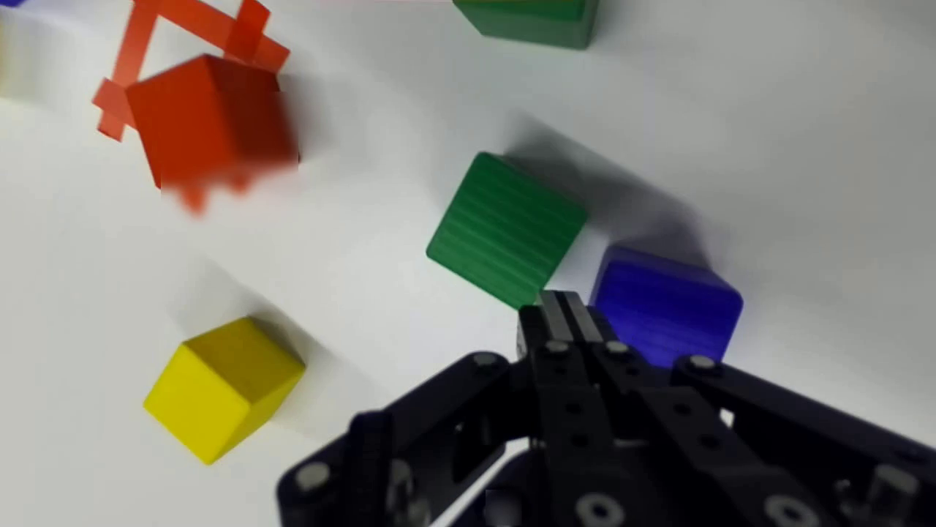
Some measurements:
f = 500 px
<question>I'd like to know the width of the green cube at (507, 230). Reply in plain English.</question>
<answer>For the green cube at (507, 230), the width is 0.050 m.</answer>
<question>Does the red tape grid at (200, 22) or the green cube at (507, 230) sit farther from the camera? Reply in plain English.</question>
<answer>Of the red tape grid at (200, 22) and the green cube at (507, 230), the more remote from the camera is the red tape grid.</answer>
